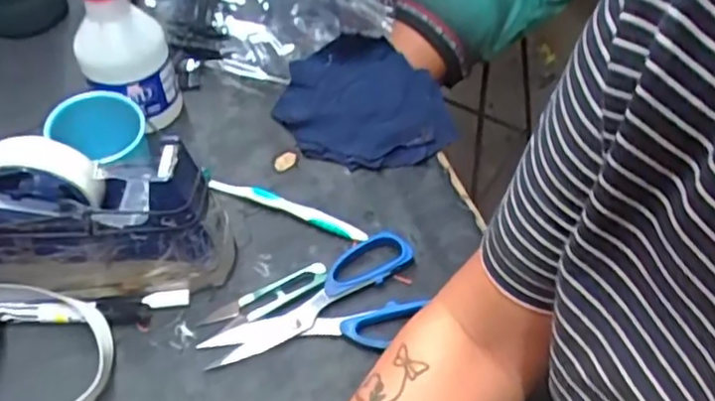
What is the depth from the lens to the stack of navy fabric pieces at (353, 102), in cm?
63.0
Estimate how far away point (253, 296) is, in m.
0.491
